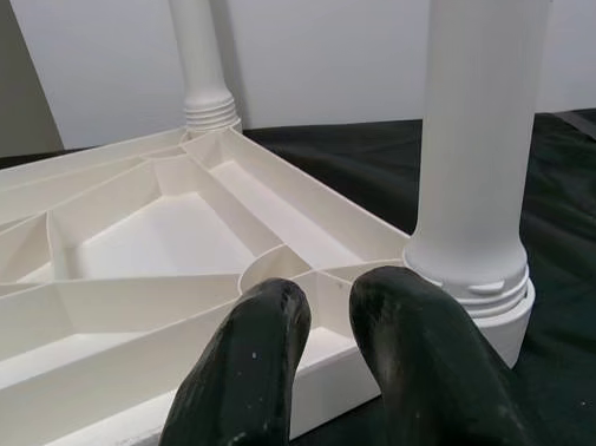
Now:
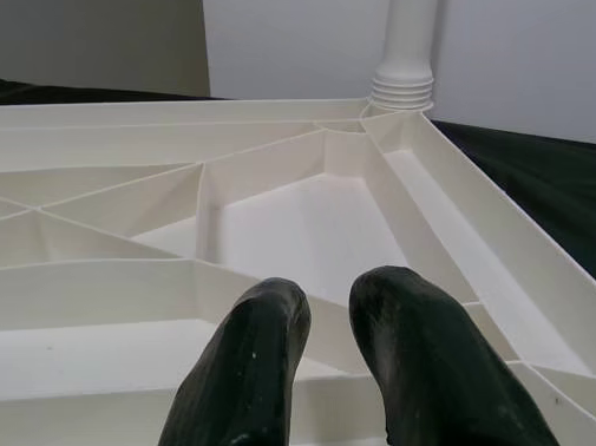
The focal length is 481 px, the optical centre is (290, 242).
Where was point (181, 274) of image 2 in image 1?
[49, 296]
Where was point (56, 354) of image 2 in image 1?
out of view
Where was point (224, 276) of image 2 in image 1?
[84, 289]
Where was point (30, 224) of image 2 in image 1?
out of view
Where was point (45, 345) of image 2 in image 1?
out of view
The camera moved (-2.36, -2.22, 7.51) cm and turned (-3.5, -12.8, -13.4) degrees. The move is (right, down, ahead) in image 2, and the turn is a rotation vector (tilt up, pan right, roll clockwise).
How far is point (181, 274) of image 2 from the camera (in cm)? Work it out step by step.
In image 1: (49, 296)
Lens distortion: small
Without the rotation = (49, 296) rotated by (3.5, 12.8, 13.4) degrees = (169, 223)
Disparity in y = 223 - 274 = -51 px
Pixels from centre = 223 - 242 = -19 px
Depth = (focal length · move down - pixels from centre · move ahead) / disparity = (481 · (-2.22) - (-19) · 7.51) / (-51) = (-1067.82 - (-142.69)) / (-51) = -925.13 / (-51) = 18.1 cm
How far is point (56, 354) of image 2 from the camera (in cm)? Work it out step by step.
In image 1: out of view, so can't triangulate
Estimated depth ≈ 17.5 cm
